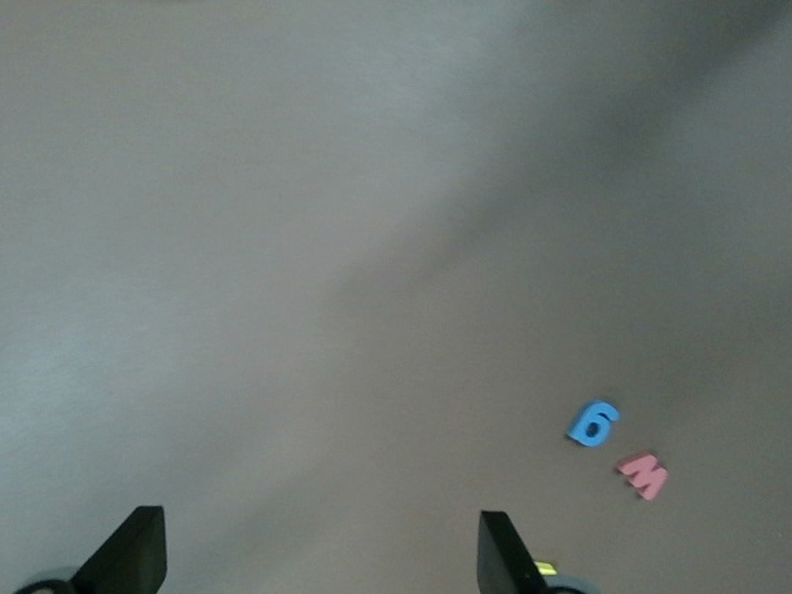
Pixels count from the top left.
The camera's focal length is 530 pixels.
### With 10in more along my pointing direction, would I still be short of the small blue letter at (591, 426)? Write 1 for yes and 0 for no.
0

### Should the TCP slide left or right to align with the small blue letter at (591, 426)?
right

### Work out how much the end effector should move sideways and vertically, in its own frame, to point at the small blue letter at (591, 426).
right: 7.0in, then down: 0.8in

